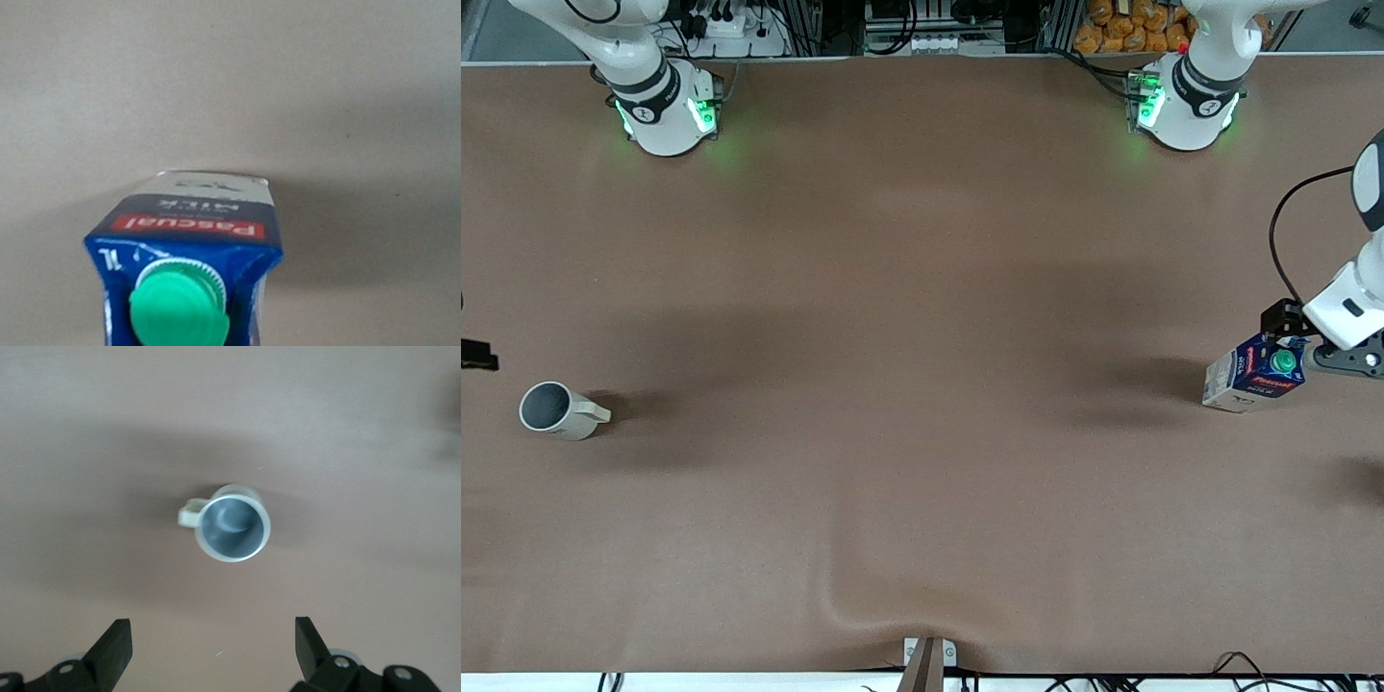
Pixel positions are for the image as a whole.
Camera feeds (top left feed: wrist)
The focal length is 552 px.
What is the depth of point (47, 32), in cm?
37.1
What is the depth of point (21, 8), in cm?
37.0
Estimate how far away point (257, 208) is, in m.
0.251
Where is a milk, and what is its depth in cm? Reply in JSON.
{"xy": [182, 307], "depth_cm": 18.2}
